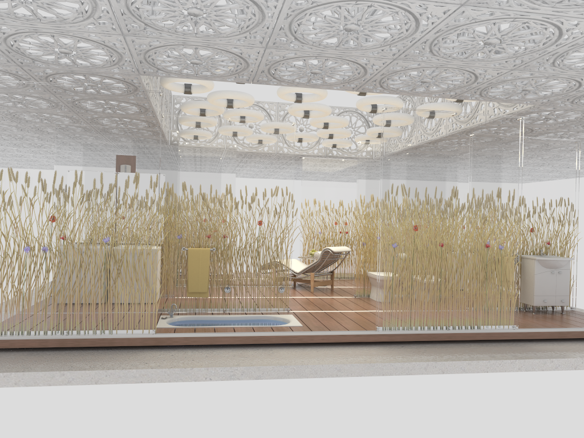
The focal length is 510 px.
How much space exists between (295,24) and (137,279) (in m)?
3.07

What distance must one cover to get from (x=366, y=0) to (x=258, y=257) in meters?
4.06

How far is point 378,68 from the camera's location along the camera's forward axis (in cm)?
500

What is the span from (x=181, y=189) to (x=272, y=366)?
9.24 feet

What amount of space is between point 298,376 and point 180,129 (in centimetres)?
355

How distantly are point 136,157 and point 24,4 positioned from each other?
1.92 m

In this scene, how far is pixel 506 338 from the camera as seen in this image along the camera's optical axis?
6173 mm

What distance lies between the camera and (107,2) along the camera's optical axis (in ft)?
11.9

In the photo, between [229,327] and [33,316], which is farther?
[229,327]

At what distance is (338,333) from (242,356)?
3.86 feet

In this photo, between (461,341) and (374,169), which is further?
(374,169)

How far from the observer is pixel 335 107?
40.3ft

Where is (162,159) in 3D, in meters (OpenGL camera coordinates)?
(-1.69, 0.78, -6.62)

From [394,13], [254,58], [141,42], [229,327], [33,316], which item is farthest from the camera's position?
[229,327]

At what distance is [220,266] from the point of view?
6763 mm

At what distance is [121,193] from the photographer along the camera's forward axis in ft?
17.5

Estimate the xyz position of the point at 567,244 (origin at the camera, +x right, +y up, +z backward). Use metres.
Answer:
(4.19, -0.40, -7.71)

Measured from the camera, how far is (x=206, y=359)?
16.8ft

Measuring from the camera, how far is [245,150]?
682 cm

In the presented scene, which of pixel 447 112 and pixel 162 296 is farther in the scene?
pixel 162 296

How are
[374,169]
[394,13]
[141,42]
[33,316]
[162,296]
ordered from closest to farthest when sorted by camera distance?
[394,13] < [141,42] < [33,316] < [162,296] < [374,169]

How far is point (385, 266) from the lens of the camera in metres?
5.87

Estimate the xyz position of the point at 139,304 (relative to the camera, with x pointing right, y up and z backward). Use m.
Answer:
(-1.62, -0.91, -5.37)
